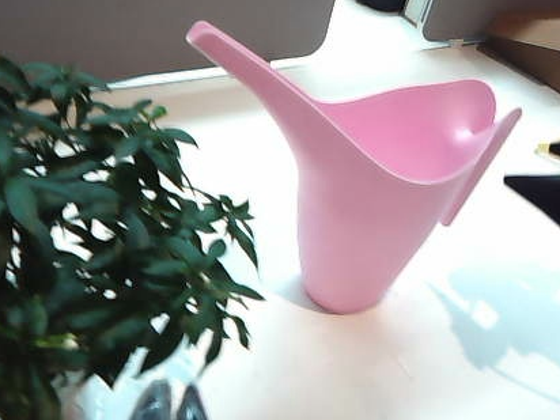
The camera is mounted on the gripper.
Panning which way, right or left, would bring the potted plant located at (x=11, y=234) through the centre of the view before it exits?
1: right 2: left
2
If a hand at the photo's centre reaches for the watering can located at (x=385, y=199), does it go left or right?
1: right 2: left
1
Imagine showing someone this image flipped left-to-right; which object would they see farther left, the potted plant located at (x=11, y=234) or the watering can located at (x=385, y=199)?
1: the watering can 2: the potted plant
1
